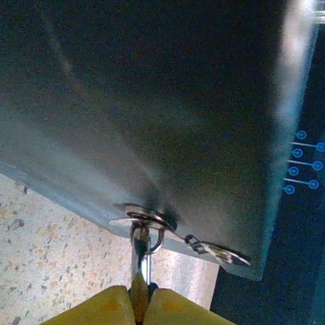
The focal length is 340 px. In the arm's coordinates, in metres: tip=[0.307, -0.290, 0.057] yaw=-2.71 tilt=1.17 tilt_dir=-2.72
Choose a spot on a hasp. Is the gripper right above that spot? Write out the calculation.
Hasp: at (148, 220)
Spot straight below the gripper: (10, 264)
Offset right in the picture ≈ 0.013 m
Offset up in the picture ≈ 0.021 m
Picture right, in the arm's axes = (cos(yaw), sin(yaw)) = (cos(-2.71), sin(-2.71)) = (-0.908, -0.418)
Picture up, in the arm's axes = (-sin(yaw), cos(yaw)) = (0.418, -0.908)
Move = offset right × picture right + offset up × picture up = 0.013 × (-0.908, -0.418) + 0.021 × (0.418, -0.908) = (-0.003, -0.025) m
New position = tip + move = (0.307, -0.290) + (-0.003, -0.025) = (0.304, -0.315) m
Length of the move = √((-0.003)² + (-0.025)²) = 0.025 m
Lined up (within 0.02 m)? 0.025 ≥ 0.02, so no
